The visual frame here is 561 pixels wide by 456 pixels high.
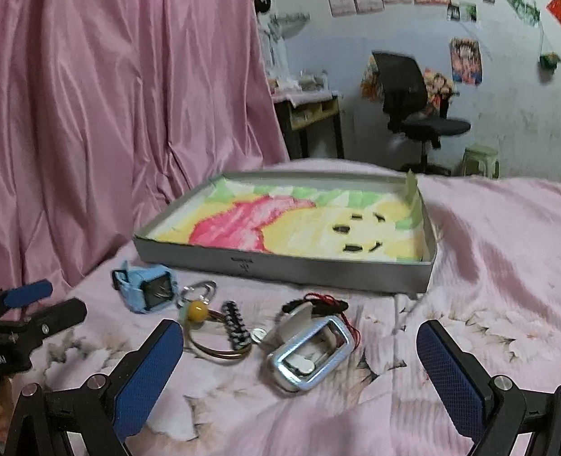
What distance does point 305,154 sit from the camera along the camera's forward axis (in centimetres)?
224.4

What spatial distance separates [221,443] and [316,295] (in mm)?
141

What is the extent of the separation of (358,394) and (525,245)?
294 millimetres

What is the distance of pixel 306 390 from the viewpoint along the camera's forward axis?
0.164 metres

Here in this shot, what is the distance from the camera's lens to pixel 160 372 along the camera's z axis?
8.5 centimetres

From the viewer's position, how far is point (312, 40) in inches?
71.12

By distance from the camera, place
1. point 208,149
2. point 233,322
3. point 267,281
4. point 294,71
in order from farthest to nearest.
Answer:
point 294,71
point 208,149
point 267,281
point 233,322

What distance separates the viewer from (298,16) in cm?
173.1

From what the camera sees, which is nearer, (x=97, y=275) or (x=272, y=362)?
(x=272, y=362)

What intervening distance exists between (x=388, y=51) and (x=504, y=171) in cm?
128.4

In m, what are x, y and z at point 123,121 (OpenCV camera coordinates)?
(-0.402, -0.274, 0.592)

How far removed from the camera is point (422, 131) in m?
1.410

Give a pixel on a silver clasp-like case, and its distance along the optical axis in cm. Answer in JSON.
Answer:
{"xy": [311, 359], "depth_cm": 19.2}

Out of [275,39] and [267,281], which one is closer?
[267,281]

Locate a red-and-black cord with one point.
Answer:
[325,304]

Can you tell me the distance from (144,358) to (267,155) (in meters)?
1.062

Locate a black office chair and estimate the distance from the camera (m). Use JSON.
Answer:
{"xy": [413, 105], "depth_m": 1.546}

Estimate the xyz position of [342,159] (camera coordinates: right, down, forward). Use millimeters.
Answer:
(489, -552, 2136)

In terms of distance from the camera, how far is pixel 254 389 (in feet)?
0.556

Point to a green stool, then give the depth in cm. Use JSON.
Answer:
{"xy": [481, 160], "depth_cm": 150.1}

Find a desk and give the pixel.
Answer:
[309,115]

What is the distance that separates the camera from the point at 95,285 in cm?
27.9

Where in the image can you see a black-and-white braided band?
[236, 327]
